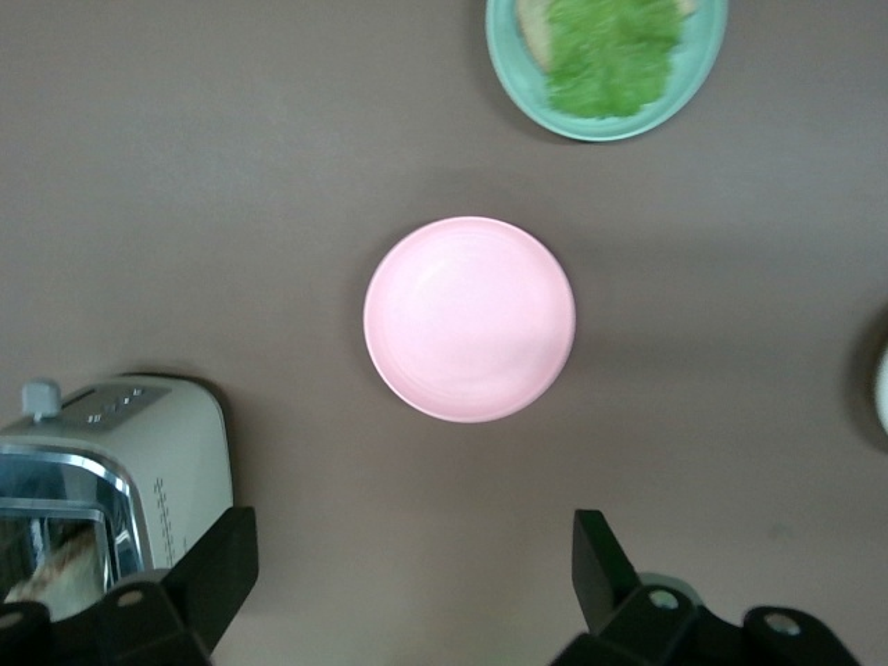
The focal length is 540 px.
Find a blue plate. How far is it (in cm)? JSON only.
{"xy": [522, 79], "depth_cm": 47.4}
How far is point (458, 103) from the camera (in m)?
0.489
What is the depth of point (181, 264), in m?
0.524
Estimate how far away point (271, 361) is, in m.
0.548
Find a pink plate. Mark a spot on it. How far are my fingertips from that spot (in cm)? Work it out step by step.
Where the fingertips would meet: at (414, 542), depth ≈ 16.4 cm
Pink plate: at (469, 318), depth ≈ 53.4 cm
Forward = object depth − fingertip depth = 53.4 − 16.4 = 37.0 cm
Right of the fingertips ≈ 3.1 cm
Down from the fingertips ≈ -8.3 cm
Distance = √(forward² + right² + down²) = √(37.0² + 3.1² + (-8.3)²) = 38.0 cm
